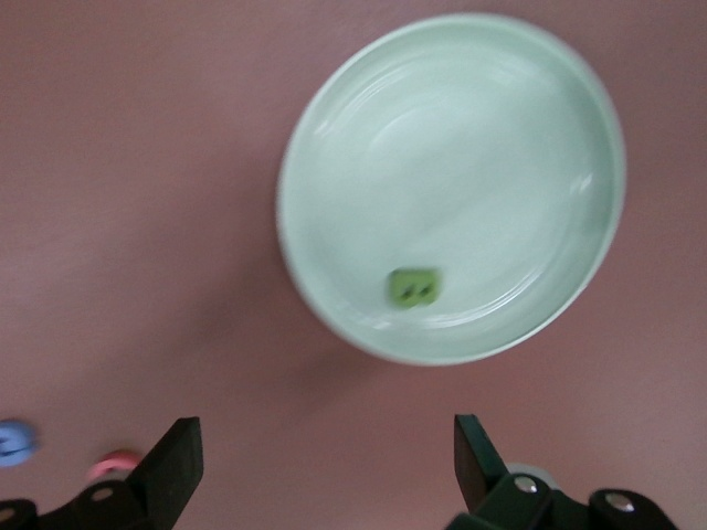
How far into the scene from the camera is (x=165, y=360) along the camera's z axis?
0.284 metres

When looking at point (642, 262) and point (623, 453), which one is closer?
point (642, 262)

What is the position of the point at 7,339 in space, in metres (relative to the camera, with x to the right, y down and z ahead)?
(-0.223, 0.047, 0.271)

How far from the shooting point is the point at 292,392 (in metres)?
0.300

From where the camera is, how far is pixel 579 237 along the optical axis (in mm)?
265

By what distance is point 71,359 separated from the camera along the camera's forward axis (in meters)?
0.278

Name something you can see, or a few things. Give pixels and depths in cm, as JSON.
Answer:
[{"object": "green plate", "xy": [331, 133], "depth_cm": 24.2}, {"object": "green letter", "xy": [413, 286], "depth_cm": 27.3}]

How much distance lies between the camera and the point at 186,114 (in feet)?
0.783

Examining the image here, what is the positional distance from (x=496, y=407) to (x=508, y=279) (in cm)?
10.5

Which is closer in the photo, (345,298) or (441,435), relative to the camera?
(345,298)

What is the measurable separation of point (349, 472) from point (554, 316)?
19.0 cm

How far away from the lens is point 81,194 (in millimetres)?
247

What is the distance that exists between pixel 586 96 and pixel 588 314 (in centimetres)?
14.9

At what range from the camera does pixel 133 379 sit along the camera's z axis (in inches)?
11.29

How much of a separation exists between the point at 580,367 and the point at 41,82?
38.7 centimetres

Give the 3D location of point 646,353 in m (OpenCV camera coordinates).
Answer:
(0.217, 0.065, 0.315)

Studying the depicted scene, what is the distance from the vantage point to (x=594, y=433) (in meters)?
0.335

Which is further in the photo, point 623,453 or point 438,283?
point 623,453
